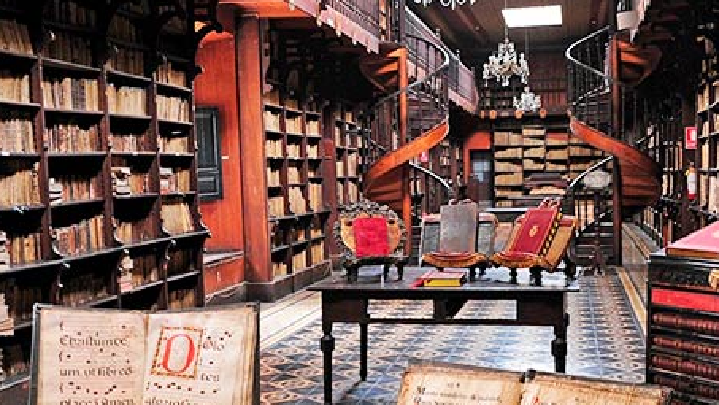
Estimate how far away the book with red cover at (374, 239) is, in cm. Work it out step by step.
Endpoints: (371, 215), (371, 258)
Actual span ≈ 24.9 cm
Apparent span = 258 - 215 = 43 px
Focal length ≈ 930 px
Distance from the camera = focal length × actual span / apparent span = 930 × 24.9 / 43 = 538.5 cm
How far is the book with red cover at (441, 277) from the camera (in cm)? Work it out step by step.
Endpoints: (416, 279), (468, 279)
Actual span ≈ 28.7 cm
Apparent span = 468 - 416 = 52 px
Distance from the camera = focal length × actual span / apparent span = 930 × 28.7 / 52 = 513.3 cm
